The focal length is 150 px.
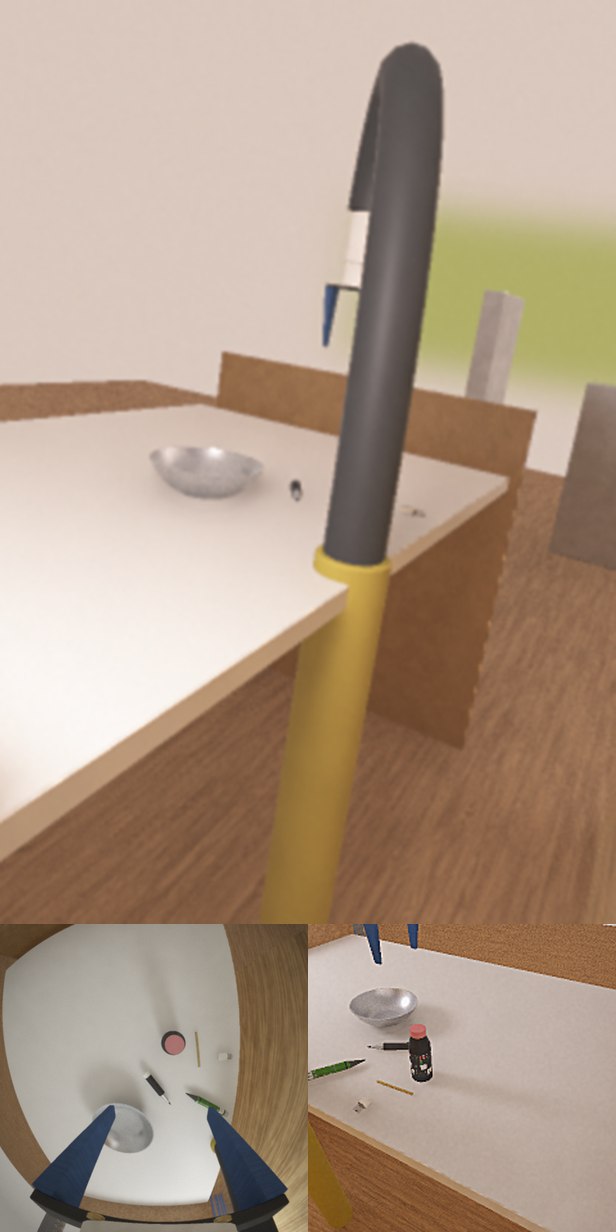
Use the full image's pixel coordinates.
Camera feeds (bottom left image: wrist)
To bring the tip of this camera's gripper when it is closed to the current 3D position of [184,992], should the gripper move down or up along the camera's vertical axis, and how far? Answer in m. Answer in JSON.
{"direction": "up", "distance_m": 0.223}

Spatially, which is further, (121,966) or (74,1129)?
(74,1129)

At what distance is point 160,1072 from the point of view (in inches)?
13.78

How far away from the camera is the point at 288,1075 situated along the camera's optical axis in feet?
1.415

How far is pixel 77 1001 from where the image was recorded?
1.004 feet

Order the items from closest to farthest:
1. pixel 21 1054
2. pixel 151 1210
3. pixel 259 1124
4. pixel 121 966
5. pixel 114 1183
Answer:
pixel 121 966, pixel 21 1054, pixel 114 1183, pixel 151 1210, pixel 259 1124

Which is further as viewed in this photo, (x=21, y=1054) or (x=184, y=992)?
(x=21, y=1054)

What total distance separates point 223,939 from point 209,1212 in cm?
111.4

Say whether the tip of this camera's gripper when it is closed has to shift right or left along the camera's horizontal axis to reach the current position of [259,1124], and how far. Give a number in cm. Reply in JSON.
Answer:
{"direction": "right", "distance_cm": 60.2}

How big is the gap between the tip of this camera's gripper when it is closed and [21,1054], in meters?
0.550

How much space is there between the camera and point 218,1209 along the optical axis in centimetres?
137.2

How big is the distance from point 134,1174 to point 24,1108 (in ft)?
1.773

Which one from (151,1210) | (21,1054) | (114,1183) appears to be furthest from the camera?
(151,1210)

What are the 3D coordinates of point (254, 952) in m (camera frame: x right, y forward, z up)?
(0.836, 0.682, 1.067)

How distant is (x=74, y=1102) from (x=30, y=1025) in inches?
11.56

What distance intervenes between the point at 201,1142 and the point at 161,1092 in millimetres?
225

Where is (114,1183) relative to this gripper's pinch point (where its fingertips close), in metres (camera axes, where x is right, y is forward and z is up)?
(-0.193, 0.406, -0.448)

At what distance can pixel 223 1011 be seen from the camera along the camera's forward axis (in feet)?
0.955

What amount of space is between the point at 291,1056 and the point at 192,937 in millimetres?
563

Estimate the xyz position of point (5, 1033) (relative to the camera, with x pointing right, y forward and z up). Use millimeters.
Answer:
(-593, 343, 173)

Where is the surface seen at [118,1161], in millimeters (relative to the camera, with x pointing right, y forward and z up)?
(-133, 469, -311)

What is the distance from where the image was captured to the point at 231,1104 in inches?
14.33

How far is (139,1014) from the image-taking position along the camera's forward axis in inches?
12.21

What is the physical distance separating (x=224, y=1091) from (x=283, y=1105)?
0.419m

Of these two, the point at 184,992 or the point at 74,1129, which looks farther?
the point at 74,1129

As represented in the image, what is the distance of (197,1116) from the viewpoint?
1.253 ft

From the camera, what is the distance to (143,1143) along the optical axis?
0.384m
